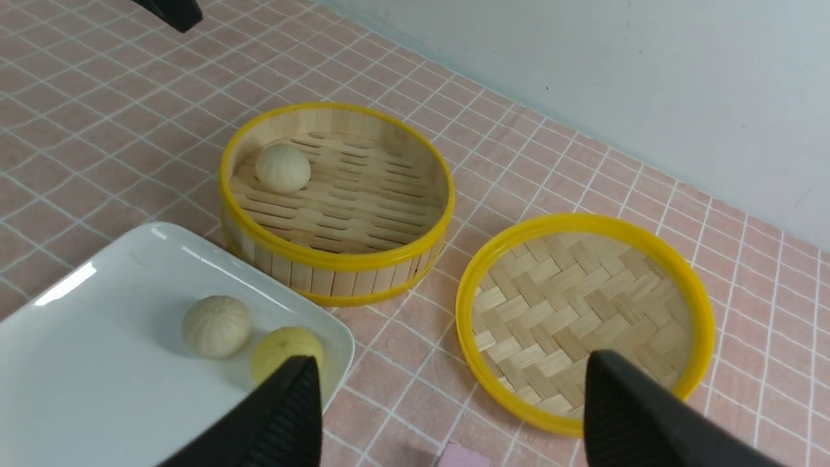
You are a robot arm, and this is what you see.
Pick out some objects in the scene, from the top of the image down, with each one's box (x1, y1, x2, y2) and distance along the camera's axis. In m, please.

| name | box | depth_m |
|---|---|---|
| bamboo steamer basket | [219, 102, 455, 306] | 0.593 |
| bamboo steamer basket | [456, 213, 715, 437] | 0.574 |
| white tray | [0, 223, 355, 467] | 0.452 |

